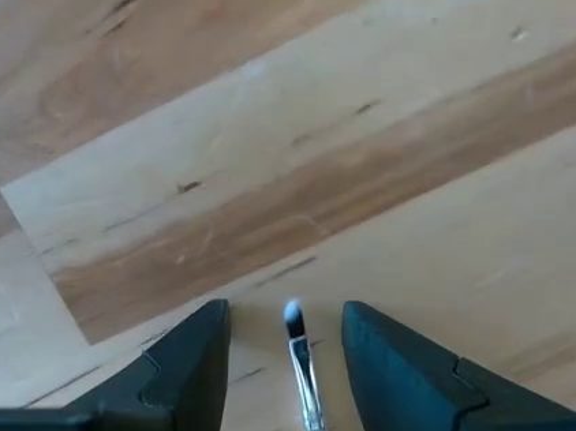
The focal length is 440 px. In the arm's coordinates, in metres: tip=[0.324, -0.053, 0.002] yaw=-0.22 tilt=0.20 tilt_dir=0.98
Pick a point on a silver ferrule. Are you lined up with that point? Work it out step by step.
Silver ferrule: at (299, 349)
Where the gripper would land: (294, 321)
Gap right in the picture ≈ 0.001 m
Gap up in the picture ≈ -0.008 m
Picture right, in the arm's axes = (cos(yaw), sin(yaw)) = (cos(-0.22), sin(-0.22)) = (0.976, -0.218)
Picture up, in the arm's axes = (-sin(yaw), cos(yaw)) = (0.218, 0.976)
Move = gap right · picture right + gap up · picture up = 0.001 · (0.976, -0.218) + (-0.008) · (0.218, 0.976) = (-0.001, -0.008) m
Target = tip + move = (0.324, -0.053) + (-0.001, -0.008) = (0.323, -0.061) m
Distance to move = √((-0.001)² + (-0.008)²) = 0.008 m
Lined up (within 0.02 m)? 0.008 < 0.02, so yes
